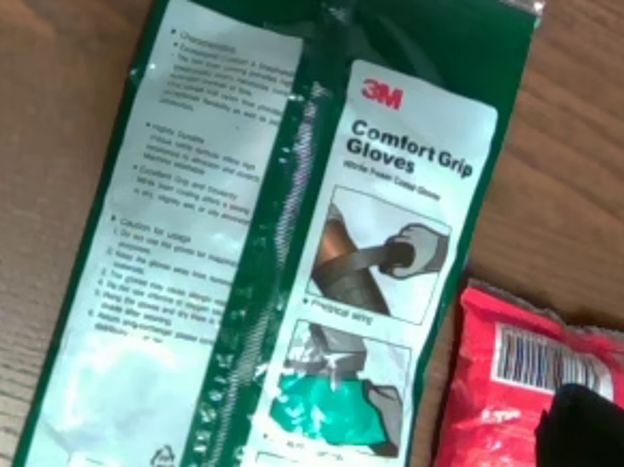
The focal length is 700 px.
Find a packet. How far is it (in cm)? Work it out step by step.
Position in the image: (324, 71)
Edges: (91, 213), (441, 317)
Span in pixels = sqrt((441 - 91)^2 + (317 - 213)^2) = 365 px
Physical span: about 13.1 cm
Depth = focal length * physical span / span in pixels = 700 * 13.1 / 365 = 25.1 cm
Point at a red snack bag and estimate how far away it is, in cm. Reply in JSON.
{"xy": [522, 356], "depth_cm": 24.4}
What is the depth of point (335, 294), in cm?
24.2
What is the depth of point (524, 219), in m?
0.28
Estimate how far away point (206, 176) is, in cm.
24.0
